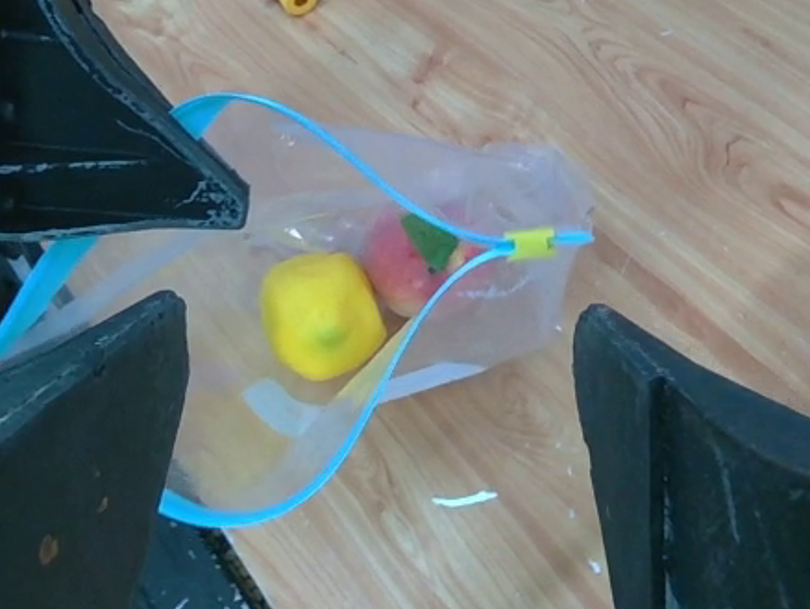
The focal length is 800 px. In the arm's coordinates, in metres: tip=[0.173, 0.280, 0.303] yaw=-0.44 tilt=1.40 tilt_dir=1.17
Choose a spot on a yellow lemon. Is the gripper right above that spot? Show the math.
Yellow lemon: pixel (322, 323)
Spot straight below the gripper: (516, 534)
Gap right in the image ≈ -0.085 m
Gap up in the image ≈ 0.091 m
Image right, in the arm's axes = (cos(yaw), sin(yaw)) = (cos(-0.44), sin(-0.44)) = (0.905, -0.426)
Image up, in the arm's axes = (-sin(yaw), cos(yaw)) = (0.426, 0.905)
Move = gap right × image right + gap up × image up = -0.085 × (0.905, -0.426) + 0.091 × (0.426, 0.905) = (-0.038, 0.119) m
New position = tip + move = (0.173, 0.280) + (-0.038, 0.119) = (0.135, 0.399) m
Length of the move = √((-0.038)² + 0.119²) = 0.125 m
Lined up (within 0.02 m)? 0.125 ≥ 0.02, so no
